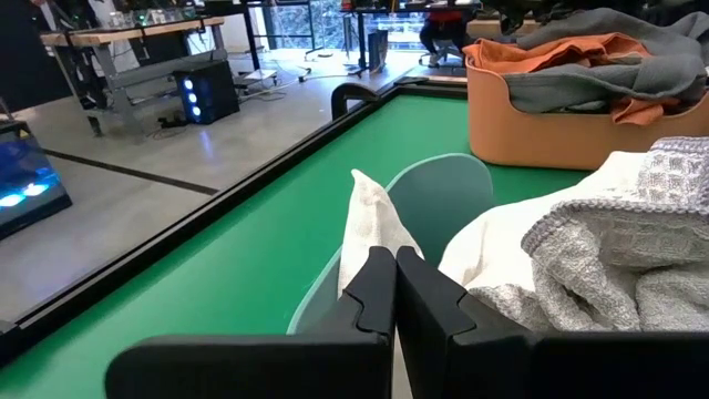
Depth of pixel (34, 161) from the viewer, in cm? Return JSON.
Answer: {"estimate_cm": 216.3}
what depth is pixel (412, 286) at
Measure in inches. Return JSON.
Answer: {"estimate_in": 3.1}
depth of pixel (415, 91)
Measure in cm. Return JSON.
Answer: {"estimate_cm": 75.3}
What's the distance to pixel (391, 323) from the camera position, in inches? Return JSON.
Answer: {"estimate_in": 2.6}
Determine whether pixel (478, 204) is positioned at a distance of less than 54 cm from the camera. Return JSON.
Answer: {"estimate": true}
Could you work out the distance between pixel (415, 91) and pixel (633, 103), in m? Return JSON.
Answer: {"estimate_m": 0.461}
